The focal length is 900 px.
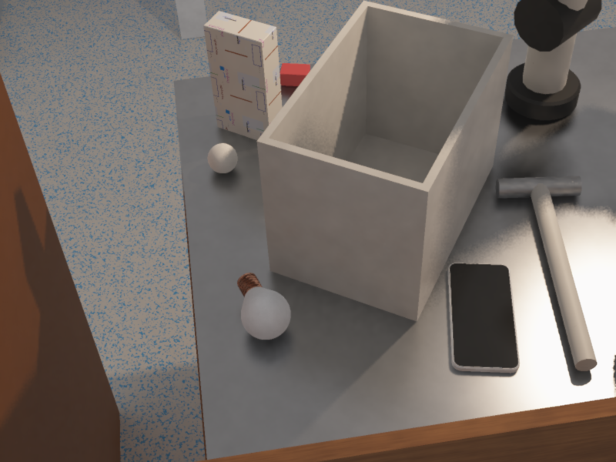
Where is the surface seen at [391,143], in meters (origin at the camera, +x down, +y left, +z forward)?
(-0.127, -0.121, 1.309)

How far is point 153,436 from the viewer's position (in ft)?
6.763

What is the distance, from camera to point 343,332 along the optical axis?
1.086 meters

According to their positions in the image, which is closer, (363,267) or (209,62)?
(363,267)

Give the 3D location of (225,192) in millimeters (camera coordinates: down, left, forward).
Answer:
(-54, 115, 1257)

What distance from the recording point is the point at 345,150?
126.2cm

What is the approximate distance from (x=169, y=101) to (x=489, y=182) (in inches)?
71.37

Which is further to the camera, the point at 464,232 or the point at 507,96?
the point at 507,96

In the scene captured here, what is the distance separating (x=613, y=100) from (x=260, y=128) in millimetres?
534

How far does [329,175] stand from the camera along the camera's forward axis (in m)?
0.980

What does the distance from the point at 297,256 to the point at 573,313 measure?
1.097 feet

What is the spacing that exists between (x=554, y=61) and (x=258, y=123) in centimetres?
43.0

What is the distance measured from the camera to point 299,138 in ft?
3.565

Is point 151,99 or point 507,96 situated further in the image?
point 151,99

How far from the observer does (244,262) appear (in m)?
1.166

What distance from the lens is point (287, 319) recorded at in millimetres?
1058

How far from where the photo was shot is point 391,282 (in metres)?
1.063
